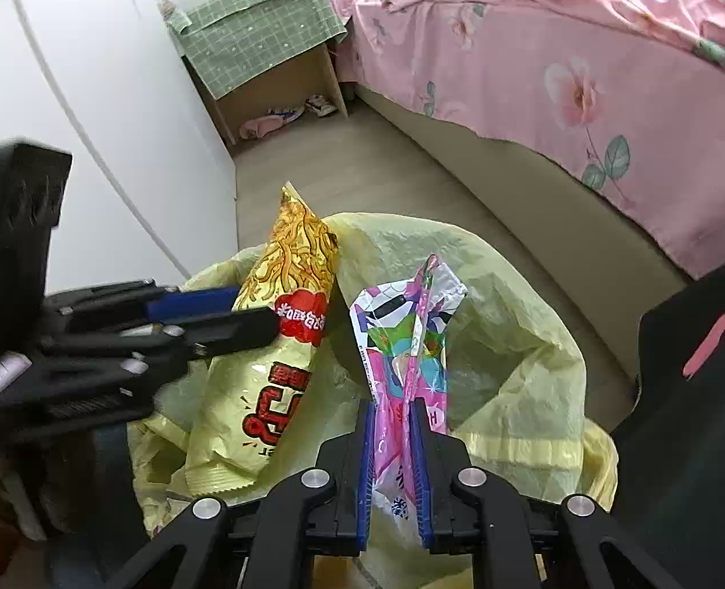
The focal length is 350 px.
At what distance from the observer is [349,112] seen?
1528 millimetres

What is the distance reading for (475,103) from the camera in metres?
0.633

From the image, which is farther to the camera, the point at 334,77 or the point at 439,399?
the point at 334,77

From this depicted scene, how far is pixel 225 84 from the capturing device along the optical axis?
122.0 centimetres

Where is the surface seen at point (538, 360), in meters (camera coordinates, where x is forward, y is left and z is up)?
(0.122, -0.067, -0.025)

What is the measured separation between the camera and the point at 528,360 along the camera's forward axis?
0.126 m

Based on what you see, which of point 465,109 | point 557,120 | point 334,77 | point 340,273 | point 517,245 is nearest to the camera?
point 340,273

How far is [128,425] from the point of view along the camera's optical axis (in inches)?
5.90

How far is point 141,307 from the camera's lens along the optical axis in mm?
161

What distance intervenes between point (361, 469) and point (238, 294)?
0.131 m

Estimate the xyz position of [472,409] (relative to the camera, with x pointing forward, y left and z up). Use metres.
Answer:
(0.144, -0.048, -0.050)

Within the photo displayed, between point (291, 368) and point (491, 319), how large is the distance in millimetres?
92

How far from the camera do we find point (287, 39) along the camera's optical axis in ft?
3.767

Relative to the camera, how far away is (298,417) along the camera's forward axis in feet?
0.540

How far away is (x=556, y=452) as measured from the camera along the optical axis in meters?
0.096

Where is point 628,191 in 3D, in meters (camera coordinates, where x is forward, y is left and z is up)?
(0.358, -0.349, 0.148)

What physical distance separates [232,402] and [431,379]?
0.292 ft

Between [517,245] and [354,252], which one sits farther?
[517,245]

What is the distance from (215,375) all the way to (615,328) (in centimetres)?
60.0

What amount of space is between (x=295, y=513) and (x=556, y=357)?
0.103 meters

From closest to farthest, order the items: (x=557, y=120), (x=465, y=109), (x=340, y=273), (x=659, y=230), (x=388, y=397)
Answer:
(x=388, y=397), (x=340, y=273), (x=659, y=230), (x=557, y=120), (x=465, y=109)

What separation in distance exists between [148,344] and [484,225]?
2.775ft

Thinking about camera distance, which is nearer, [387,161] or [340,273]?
[340,273]
